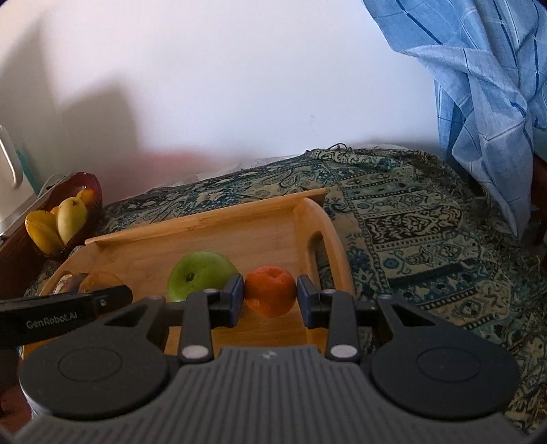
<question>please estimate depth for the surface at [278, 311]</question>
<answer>about 13.0 cm</answer>
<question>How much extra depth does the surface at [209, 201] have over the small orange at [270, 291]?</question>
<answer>about 28.3 cm</answer>
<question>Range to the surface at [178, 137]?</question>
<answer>about 55.2 cm</answer>
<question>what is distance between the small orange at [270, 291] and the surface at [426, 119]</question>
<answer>about 56.9 cm</answer>
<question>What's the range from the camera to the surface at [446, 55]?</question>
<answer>about 25.1 cm</answer>
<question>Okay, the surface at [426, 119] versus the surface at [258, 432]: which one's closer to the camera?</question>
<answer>the surface at [258, 432]</answer>
